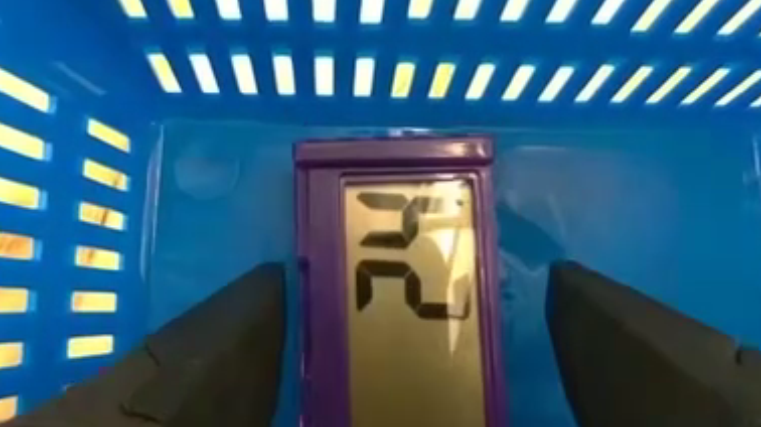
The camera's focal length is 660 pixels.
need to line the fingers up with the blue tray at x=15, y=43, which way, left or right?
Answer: left
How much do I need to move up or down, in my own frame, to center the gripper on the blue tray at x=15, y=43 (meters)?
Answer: up by 0.042
